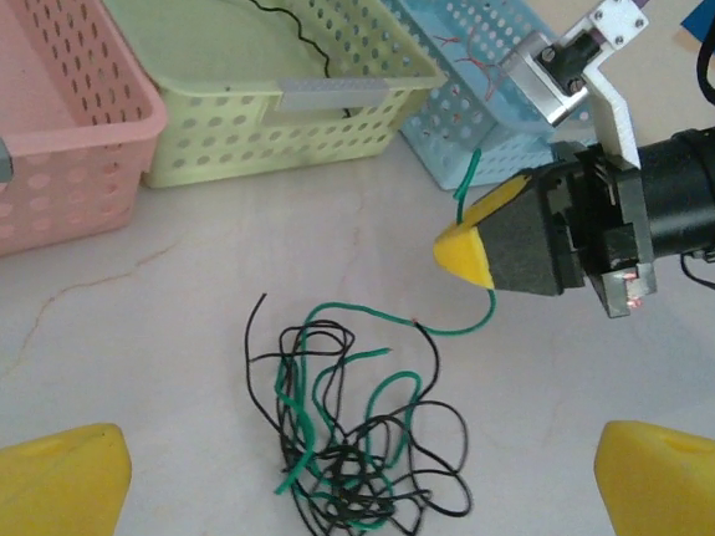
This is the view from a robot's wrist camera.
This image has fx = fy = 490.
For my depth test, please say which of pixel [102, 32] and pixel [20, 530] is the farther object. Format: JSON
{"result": "pixel [102, 32]"}
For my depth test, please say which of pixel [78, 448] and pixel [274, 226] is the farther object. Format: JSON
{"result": "pixel [274, 226]"}
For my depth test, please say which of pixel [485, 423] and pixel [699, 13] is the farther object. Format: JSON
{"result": "pixel [699, 13]"}
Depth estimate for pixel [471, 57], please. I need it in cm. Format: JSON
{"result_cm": 57.5}
